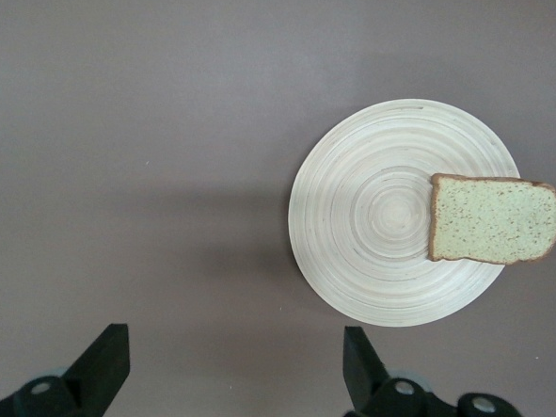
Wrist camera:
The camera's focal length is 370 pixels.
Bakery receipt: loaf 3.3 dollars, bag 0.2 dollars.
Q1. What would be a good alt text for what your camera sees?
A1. A slice of bread hangs over the edge of a pale round plate on a grey surface, with two black gripper fingers below.

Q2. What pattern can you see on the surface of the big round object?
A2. concentric rings

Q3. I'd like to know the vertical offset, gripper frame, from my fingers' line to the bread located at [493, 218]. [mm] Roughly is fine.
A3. 8 up

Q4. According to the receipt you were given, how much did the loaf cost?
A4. The loaf cost 3.3 dollars.

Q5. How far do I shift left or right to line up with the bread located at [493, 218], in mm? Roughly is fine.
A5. 300 to the right

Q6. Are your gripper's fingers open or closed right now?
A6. open

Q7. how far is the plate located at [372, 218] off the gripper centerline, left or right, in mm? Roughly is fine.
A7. 161 to the right

